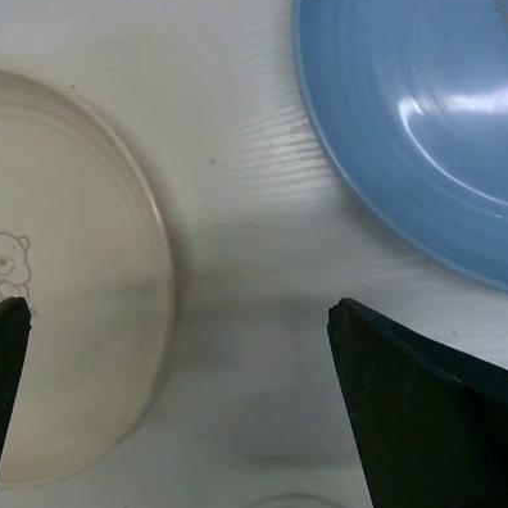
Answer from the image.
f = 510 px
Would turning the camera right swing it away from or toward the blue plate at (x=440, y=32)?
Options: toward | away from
toward
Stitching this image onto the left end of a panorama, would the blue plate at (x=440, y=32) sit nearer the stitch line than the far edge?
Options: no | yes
yes
